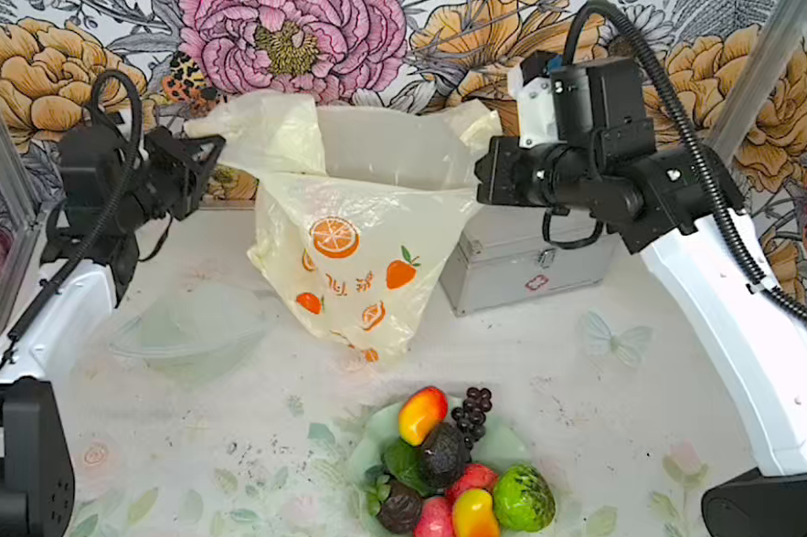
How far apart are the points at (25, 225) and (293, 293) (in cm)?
64.6
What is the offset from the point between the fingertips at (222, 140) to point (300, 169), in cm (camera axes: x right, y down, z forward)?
9.7, 3.8, -1.2
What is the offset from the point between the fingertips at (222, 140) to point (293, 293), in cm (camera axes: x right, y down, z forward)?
8.6, 19.2, 4.3
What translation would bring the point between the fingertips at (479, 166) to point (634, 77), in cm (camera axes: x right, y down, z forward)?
7.3, -3.6, -22.6
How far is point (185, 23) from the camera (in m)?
1.022
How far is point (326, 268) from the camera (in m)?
0.828
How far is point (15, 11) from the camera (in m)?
1.003
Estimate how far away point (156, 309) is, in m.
1.087
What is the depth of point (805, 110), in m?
0.992
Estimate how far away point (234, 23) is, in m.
1.029
